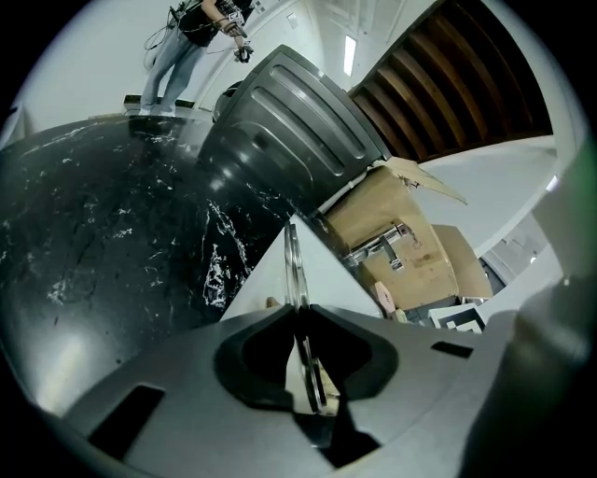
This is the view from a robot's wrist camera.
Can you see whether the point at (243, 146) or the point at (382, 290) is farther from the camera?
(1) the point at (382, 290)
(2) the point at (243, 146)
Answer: (1) the point at (382, 290)
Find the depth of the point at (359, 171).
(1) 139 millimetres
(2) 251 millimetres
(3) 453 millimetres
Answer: (3) 453 millimetres
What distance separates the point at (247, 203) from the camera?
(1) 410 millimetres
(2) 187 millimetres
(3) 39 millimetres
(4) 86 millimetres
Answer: (2) 187 millimetres
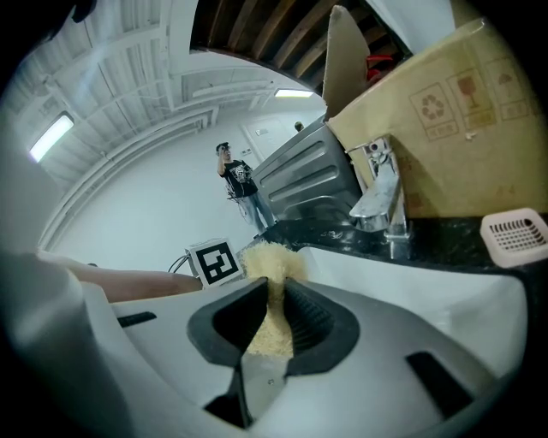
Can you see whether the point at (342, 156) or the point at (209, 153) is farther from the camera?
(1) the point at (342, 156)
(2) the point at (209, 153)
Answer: (2) the point at (209, 153)
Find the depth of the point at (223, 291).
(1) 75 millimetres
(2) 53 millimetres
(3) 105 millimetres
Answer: (1) 75 millimetres
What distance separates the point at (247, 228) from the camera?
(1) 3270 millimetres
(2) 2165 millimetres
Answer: (2) 2165 millimetres
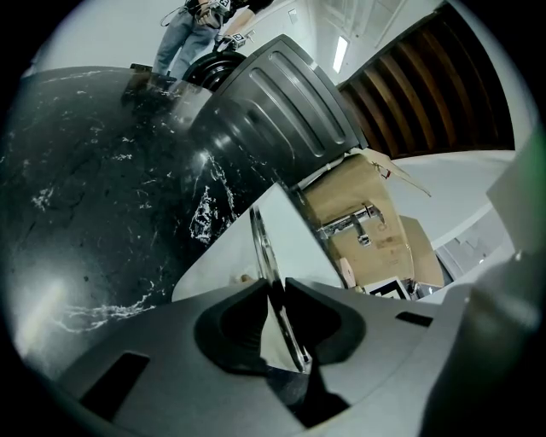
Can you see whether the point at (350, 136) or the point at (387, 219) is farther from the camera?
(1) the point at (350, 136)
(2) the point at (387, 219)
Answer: (1) the point at (350, 136)
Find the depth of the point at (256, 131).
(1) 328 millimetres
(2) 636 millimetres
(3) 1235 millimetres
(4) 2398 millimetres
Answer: (1) 328 millimetres
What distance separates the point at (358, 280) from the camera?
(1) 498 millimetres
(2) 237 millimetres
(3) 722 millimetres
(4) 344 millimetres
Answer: (1) 498 millimetres
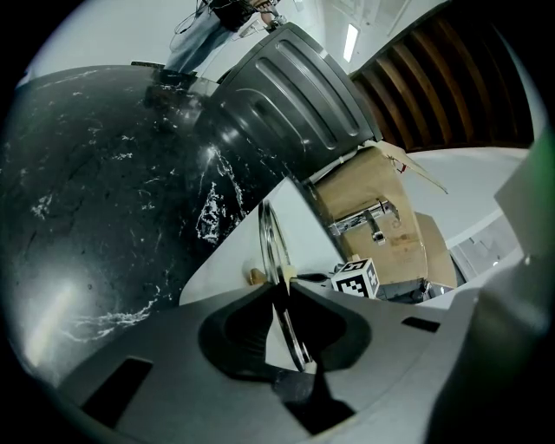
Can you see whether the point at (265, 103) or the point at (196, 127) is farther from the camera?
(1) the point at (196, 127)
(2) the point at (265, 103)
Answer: (2) the point at (265, 103)
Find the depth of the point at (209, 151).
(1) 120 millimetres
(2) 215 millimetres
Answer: (1) 120 millimetres
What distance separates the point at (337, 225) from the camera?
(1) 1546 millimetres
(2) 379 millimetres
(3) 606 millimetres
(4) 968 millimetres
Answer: (2) 379 millimetres
